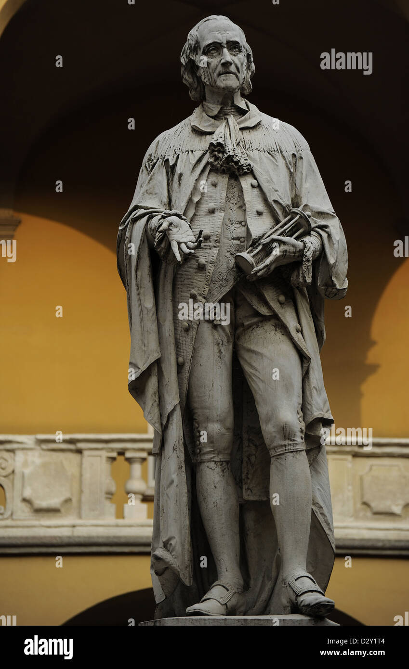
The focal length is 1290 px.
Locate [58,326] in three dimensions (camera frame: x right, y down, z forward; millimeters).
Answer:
(-1315, -76, 11617)

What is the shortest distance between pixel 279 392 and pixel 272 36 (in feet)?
23.4

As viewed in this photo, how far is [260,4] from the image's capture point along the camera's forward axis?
11.0 m

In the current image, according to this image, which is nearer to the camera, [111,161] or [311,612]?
[311,612]

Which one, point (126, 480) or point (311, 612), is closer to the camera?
point (311, 612)

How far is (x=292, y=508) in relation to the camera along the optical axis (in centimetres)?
450

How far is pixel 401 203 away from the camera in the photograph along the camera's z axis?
39.3 feet

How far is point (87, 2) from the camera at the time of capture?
35.4 feet

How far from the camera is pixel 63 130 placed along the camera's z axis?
11.9 meters

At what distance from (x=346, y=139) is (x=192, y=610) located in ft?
27.0

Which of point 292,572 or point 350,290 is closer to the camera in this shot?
point 292,572

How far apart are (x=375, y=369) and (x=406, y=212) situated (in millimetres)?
1507

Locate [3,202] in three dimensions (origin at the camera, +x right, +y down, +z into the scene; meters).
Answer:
(-1.83, -1.20, 11.72)

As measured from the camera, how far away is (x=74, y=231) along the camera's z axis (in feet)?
38.6

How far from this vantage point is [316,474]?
4727 millimetres

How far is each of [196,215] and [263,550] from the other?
1.28 meters

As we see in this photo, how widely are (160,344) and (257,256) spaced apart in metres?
0.49

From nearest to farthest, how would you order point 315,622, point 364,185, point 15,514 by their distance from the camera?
1. point 315,622
2. point 15,514
3. point 364,185

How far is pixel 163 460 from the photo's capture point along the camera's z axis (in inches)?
185

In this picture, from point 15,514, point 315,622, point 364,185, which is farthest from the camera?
point 364,185

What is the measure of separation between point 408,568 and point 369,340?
234 centimetres

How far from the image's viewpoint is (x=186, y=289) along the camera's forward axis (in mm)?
4785

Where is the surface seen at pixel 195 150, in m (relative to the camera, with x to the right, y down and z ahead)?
(-0.04, -0.71, 4.97)
